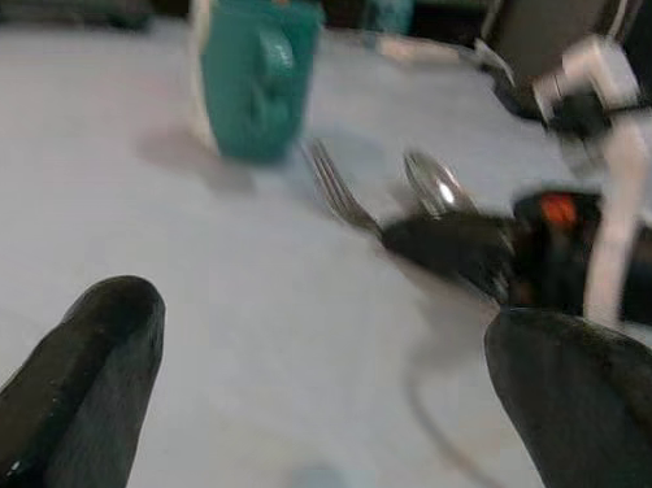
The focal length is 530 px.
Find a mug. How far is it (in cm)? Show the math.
Location: (257, 69)
Opposite edges: (197, 64), (308, 85)
Size in pixels = sqrt((308 - 197)^2 + (85 - 64)^2) = 113 px
Physical size: about 7.0 cm
Depth = focal length * physical size / size in pixels = 530 * 7.0 / 113 = 32.8 cm
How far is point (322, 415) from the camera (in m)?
0.192
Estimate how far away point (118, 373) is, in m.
0.074
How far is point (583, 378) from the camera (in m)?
0.075
